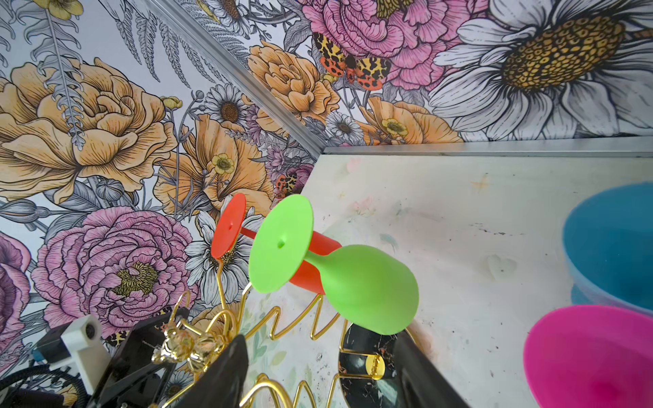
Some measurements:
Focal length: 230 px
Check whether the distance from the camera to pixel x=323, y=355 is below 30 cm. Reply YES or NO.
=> NO.
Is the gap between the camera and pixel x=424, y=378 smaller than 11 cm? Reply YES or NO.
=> YES.
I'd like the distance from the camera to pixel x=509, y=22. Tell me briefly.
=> The distance between the lens and pixel x=509, y=22 is 26.2 cm.
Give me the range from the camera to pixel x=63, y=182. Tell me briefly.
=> The camera is separated from pixel x=63, y=182 by 50.5 cm.
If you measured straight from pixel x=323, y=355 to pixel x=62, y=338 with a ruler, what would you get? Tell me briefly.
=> A straight line from pixel x=323, y=355 to pixel x=62, y=338 would be 39.3 cm long.
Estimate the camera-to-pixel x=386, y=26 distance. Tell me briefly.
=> The range from the camera to pixel x=386, y=26 is 33.7 cm.
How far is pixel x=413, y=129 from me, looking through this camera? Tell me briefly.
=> The estimated depth of pixel x=413, y=129 from the camera is 51.1 cm.
